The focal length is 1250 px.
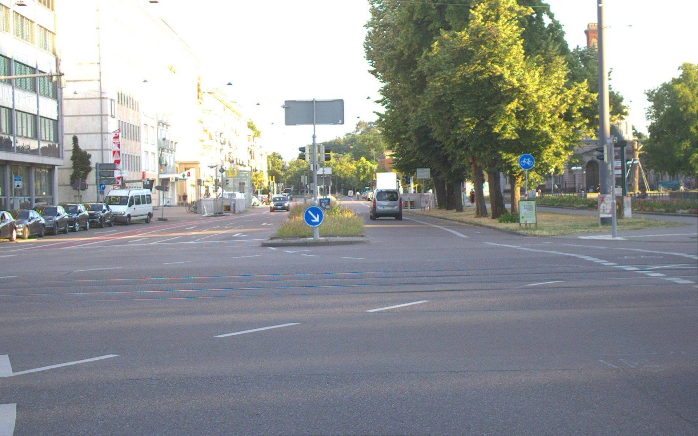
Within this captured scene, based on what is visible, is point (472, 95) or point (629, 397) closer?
point (629, 397)

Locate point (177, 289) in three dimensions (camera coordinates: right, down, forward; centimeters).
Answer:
(-270, 120, 1989)

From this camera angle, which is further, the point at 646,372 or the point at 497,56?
the point at 497,56

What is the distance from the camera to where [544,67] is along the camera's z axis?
56.0 meters

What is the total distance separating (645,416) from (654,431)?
611 mm

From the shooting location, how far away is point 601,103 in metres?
57.2

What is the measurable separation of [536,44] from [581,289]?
1821 inches

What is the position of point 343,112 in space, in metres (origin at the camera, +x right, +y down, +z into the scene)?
(-0.12, -3.37, 41.82)

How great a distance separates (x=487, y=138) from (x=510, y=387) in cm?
4774

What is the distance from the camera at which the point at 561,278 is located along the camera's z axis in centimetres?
2018

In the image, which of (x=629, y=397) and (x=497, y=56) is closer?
(x=629, y=397)

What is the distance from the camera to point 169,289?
19.9m

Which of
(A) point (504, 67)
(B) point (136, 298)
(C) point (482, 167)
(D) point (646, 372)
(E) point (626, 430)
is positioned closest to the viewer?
(E) point (626, 430)

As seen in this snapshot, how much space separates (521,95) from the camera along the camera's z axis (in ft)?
173

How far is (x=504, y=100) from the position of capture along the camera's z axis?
54.4 m

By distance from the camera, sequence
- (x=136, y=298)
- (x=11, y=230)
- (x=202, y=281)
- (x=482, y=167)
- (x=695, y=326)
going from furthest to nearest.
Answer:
1. (x=482, y=167)
2. (x=11, y=230)
3. (x=202, y=281)
4. (x=136, y=298)
5. (x=695, y=326)

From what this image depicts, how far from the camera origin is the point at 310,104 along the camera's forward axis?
4188 centimetres

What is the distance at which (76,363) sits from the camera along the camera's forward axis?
11.5 meters

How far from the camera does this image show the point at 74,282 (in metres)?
22.0

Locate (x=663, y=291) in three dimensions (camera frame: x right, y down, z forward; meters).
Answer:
(4.40, 1.08, 17.32)

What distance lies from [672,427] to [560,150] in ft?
151

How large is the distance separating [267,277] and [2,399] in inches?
495

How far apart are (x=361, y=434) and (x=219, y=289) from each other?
11.9 m
